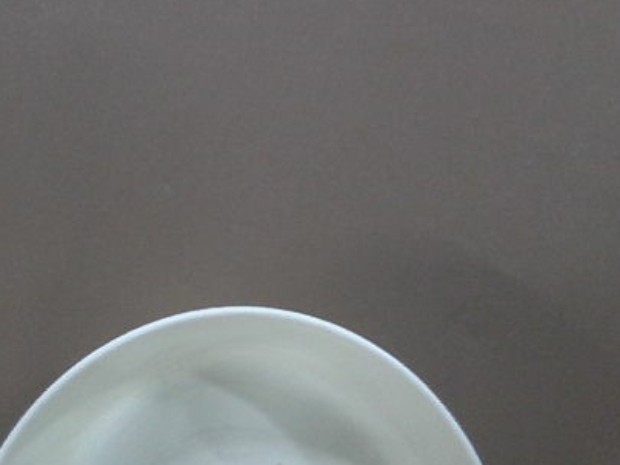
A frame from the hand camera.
<question>Quick sanity check: the surface at (66,333) more than 100 mm out from the camera? Format: JSON</question>
<answer>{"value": true}</answer>
<question>What's the distance from my viewpoint to the surface at (573,438)? Use mm. Format: JSON</question>
<answer>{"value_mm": 219}</answer>
<question>Quick one: depth of the surface at (13,251)? Use mm. Format: JSON</question>
<answer>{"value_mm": 203}</answer>
<question>Tell me if the surface at (439,168) is nearer to the camera than 100 mm. Format: JSON</question>
<answer>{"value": false}</answer>
<question>Find the distance between the surface at (130,76) and the camera. Use mm. Format: JSON</question>
<answer>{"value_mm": 216}</answer>
<question>Give me the depth of the surface at (473,160). Use mm. Format: JSON</question>
<answer>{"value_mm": 228}</answer>
<question>Taking depth into account, what's the distance between the surface at (606,0) and the surface at (573,438)? Use mm. Format: JSON</question>
<answer>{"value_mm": 141}</answer>
